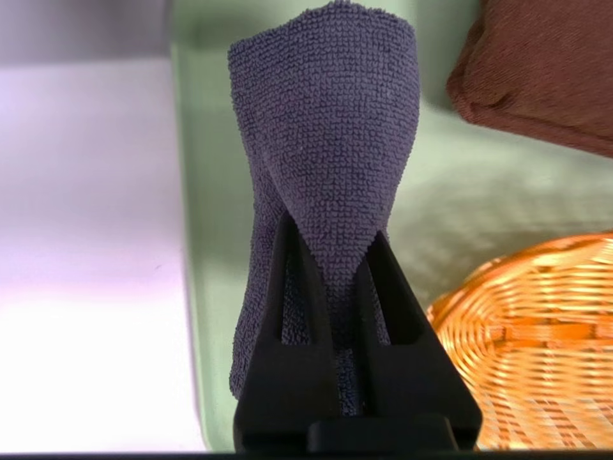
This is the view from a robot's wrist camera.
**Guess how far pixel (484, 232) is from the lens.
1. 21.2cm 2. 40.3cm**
1.

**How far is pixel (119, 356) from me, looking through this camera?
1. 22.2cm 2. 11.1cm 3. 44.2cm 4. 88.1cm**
1.

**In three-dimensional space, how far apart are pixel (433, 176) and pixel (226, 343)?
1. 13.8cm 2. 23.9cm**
1.

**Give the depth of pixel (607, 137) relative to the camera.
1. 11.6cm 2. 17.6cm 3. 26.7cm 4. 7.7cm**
2.

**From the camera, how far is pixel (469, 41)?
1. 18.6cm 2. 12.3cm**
1.

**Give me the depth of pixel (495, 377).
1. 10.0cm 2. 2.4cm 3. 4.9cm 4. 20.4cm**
4.

